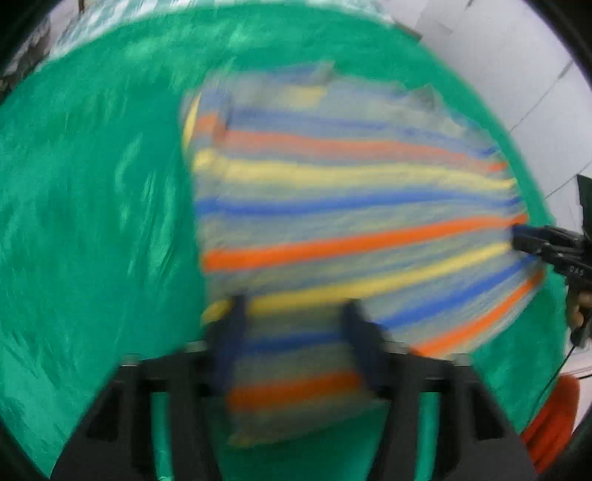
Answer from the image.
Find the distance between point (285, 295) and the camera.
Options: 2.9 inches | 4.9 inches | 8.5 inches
4.9 inches

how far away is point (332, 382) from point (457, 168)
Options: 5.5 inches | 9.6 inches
9.6 inches

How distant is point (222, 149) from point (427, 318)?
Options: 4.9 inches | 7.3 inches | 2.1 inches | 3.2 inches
7.3 inches

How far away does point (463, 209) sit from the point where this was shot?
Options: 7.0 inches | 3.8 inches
7.0 inches

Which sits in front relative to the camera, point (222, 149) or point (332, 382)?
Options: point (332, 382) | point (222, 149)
point (332, 382)

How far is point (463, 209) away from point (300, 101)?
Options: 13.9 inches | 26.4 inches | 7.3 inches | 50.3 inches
7.3 inches

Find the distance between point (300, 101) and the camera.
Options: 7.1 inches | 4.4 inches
7.1 inches

